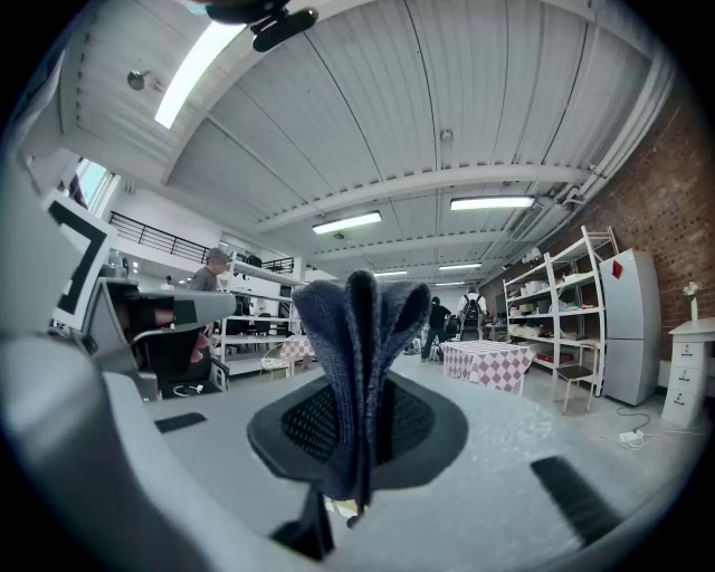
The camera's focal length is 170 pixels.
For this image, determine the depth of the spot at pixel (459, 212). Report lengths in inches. 105.8 in
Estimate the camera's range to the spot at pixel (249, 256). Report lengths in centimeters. 270.0 cm
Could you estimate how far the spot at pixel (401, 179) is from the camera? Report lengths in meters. 2.009 m
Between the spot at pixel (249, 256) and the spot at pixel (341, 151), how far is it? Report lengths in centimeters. 230.6 cm
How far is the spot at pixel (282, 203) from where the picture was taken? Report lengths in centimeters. 256.2 cm
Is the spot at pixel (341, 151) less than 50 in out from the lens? Nope
